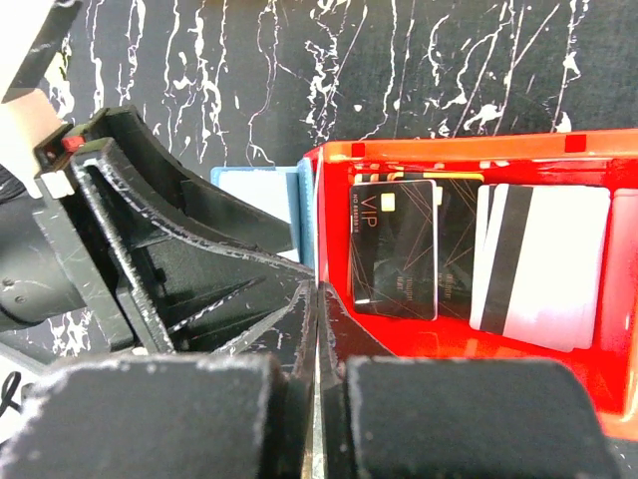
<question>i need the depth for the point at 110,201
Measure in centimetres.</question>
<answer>around 14 centimetres</answer>
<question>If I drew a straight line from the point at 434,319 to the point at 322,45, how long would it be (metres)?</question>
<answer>around 0.20 metres</answer>
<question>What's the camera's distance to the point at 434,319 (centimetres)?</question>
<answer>around 24 centimetres</answer>
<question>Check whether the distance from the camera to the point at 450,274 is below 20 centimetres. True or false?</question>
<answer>false</answer>
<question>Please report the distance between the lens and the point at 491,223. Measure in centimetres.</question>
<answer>around 22 centimetres</answer>
